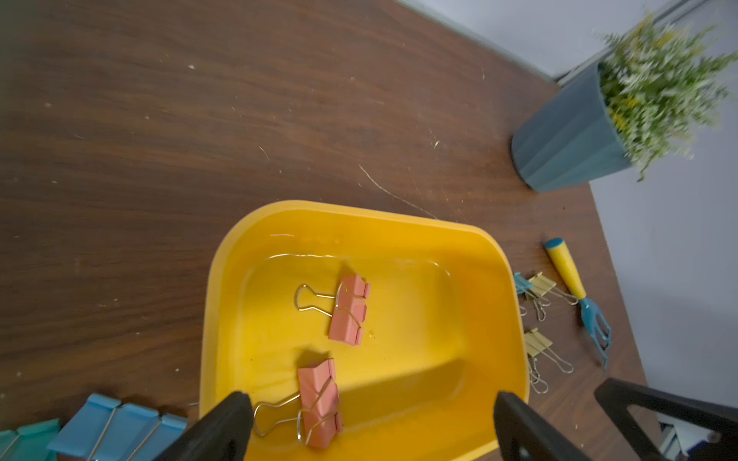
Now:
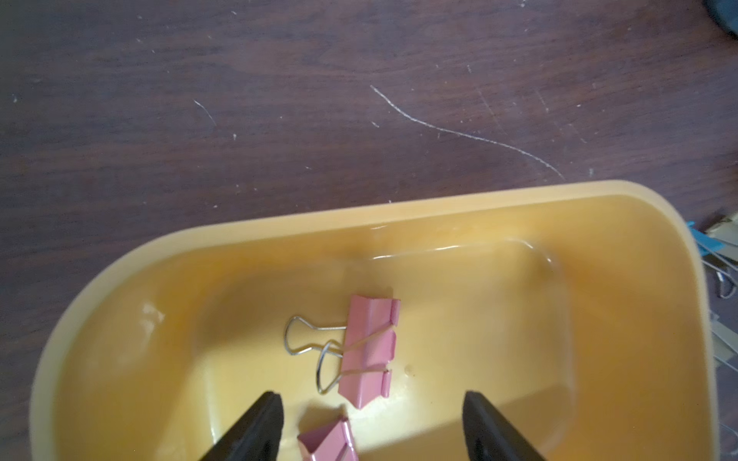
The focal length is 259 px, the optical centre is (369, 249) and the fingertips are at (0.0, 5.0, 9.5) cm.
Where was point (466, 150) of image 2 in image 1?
[407, 209]
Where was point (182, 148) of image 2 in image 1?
[247, 170]
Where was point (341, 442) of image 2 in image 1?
[328, 374]
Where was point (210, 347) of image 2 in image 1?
[245, 298]
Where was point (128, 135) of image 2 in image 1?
[215, 155]
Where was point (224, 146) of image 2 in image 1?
[273, 175]
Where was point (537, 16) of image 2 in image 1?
[441, 154]
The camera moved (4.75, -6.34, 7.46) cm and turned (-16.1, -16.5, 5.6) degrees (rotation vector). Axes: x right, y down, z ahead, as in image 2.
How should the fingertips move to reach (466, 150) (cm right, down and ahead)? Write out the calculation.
In image 1: (407, 209)
Lens distortion: small
Without the rotation = (407, 209) rotated by (16.1, 16.5, -5.6) degrees = (488, 112)
Shift in y = 112 - 150 = -38 px
Pixels from centre = 112 - 249 = -137 px
Depth = (focal length * move down - pixels from centre * move ahead) / shift = (259 * (-6.34) - (-137) * 7.46) / (-38) = (-1642.06 - (-1022.02)) / (-38) = -620.04 / (-38) = 16.3 cm
Right of the camera ~ 6.1 cm
Down from the camera ~ -5.9 cm
Offset = (right, down, depth) - fingertips = (6.1, -5.9, 16.3) - (0.0, 5.0, 9.5) = (6.1, -10.9, 6.8) cm
If I closed now, would that point be between the fingertips? no
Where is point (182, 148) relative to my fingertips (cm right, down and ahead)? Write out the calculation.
In image 1: (247, 170)
Lens distortion: small
Without the rotation = (247, 170) rotated by (16.1, 16.5, -5.6) degrees = (310, 103)
Shift in x = 310 - 182 = 128 px
Pixels from centre = 310 - 369 = -59 px
Depth = (focal length * move right - pixels from centre * move ahead) / shift = (259 * 4.75 - (-59) * 7.46) / 128 = (1230.25 - (-440.14)) / 128 = 1670.39 / 128 = 13.0 cm
Right of the camera ~ -9.4 cm
Down from the camera ~ -4.8 cm
Offset = (right, down, depth) - fingertips = (-9.4, -4.8, 13.0) - (0.0, 5.0, 9.5) = (-9.4, -9.8, 3.5) cm
If I closed now, would that point be between the fingertips? no
